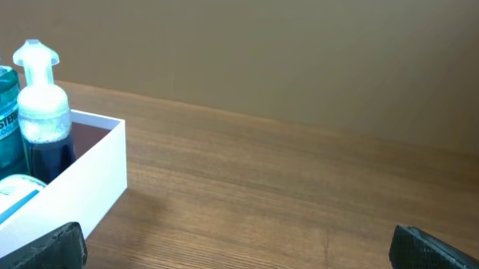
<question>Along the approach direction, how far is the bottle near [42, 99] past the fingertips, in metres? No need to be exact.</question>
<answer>around 0.20m</answer>
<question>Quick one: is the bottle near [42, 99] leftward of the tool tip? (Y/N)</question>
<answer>Y</answer>
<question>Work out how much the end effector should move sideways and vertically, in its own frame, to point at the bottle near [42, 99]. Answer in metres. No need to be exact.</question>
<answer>left: 0.19m and down: 0.03m</answer>
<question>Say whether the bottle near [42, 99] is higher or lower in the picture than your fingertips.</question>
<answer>higher</answer>
